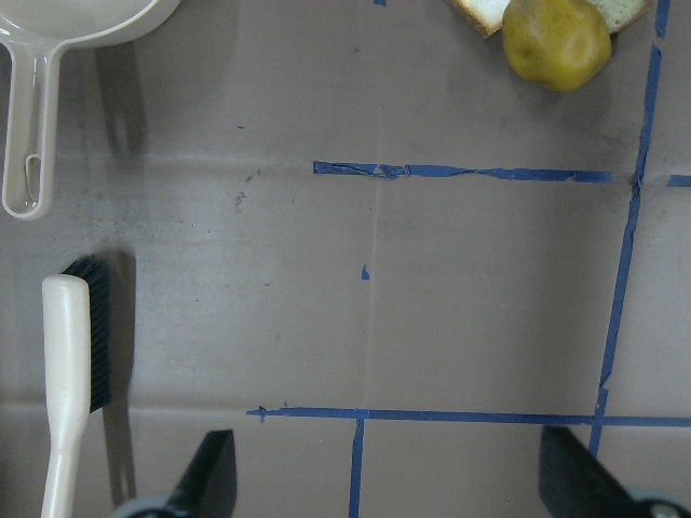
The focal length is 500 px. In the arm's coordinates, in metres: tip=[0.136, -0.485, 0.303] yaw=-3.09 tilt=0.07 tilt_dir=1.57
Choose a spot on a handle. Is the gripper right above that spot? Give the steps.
Handle: at (29, 150)
Going straight down, the gripper lands at: (362, 268)
Offset right in the picture ≈ -0.244 m
Offset up in the picture ≈ 0.109 m
Picture right, in the arm's axes = (cos(yaw), sin(yaw)) = (cos(-3.09), sin(-3.09)) = (-0.999, -0.052)
Picture up, in the arm's axes = (-sin(yaw), cos(yaw)) = (0.052, -0.999)
Move = offset right * picture right + offset up * picture up = -0.244 * (-0.999, -0.052) + 0.109 * (0.052, -0.999) = (0.249, -0.096) m
Goal = tip + move = (0.136, -0.485) + (0.249, -0.096) = (0.385, -0.581) m
Distance to move = sqrt(0.249^2 + (-0.096)^2) = 0.267 m
Lined up (within 0.02 m)? 0.267 >= 0.02, so no
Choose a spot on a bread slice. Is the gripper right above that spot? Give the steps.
Bread slice: at (618, 18)
Going straight down, the gripper lands at: (362, 268)
Offset right in the picture ≈ 0.210 m
Offset up in the picture ≈ 0.208 m
Picture right, in the arm's axes = (cos(yaw), sin(yaw)) = (cos(-3.09), sin(-3.09)) = (-0.999, -0.052)
Picture up, in the arm's axes = (-sin(yaw), cos(yaw)) = (0.052, -0.999)
Move = offset right * picture right + offset up * picture up = 0.210 * (-0.999, -0.052) + 0.208 * (0.052, -0.999) = (-0.199, -0.219) m
Goal = tip + move = (0.136, -0.485) + (-0.199, -0.219) = (-0.063, -0.704) m
Distance to move = sqrt((-0.199)^2 + (-0.219)^2) = 0.296 m
Lined up (within 0.02 m)? 0.296 >= 0.02, so no
